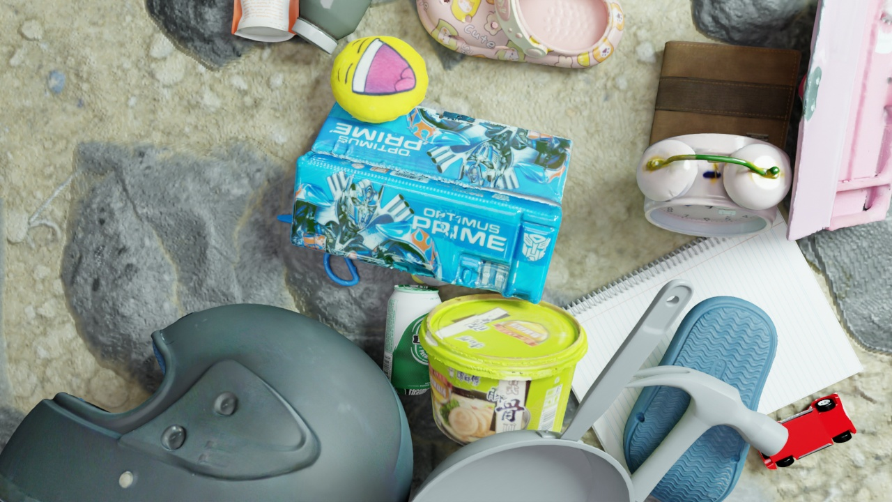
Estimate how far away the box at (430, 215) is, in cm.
59.0
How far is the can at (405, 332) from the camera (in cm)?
62.0
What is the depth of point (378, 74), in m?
0.591
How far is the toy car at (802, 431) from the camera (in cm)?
59.2
